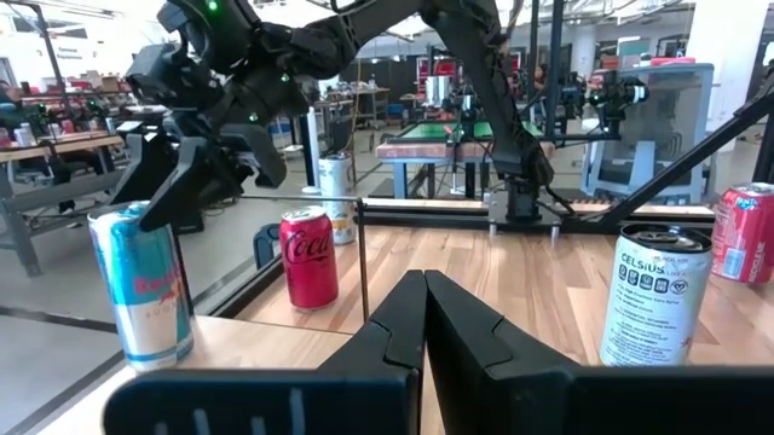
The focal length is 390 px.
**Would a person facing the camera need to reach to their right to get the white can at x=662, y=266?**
no

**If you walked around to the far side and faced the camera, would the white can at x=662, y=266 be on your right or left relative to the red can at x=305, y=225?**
left

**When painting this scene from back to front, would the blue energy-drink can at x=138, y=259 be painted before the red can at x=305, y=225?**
no

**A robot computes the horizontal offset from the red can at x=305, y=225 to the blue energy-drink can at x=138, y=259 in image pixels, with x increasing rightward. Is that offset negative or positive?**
negative

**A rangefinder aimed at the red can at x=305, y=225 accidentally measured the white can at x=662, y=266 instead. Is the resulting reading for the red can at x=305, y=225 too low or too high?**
too low

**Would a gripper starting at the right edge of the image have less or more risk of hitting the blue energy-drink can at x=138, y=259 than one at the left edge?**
less

